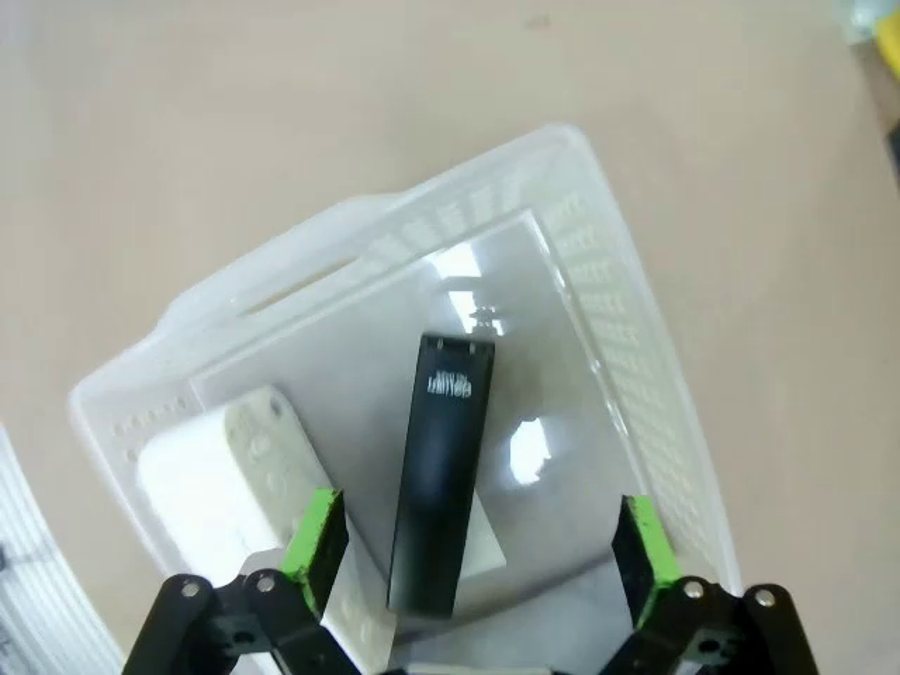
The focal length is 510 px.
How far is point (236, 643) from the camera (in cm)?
8.8
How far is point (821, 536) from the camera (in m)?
0.234
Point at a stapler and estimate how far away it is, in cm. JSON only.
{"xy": [442, 471], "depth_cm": 19.2}
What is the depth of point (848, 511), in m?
0.231
